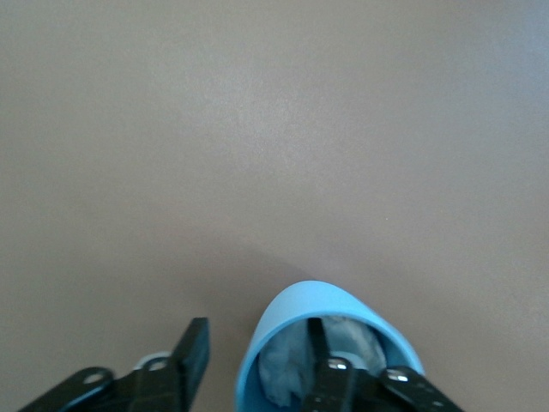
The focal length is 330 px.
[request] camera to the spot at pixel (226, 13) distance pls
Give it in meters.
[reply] 0.235 meters
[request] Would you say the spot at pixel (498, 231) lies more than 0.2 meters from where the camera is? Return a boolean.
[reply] true
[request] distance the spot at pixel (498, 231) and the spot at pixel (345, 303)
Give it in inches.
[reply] 5.6 inches
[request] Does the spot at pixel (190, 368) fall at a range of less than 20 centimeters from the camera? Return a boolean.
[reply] true
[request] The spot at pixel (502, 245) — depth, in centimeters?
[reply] 23.6 centimeters
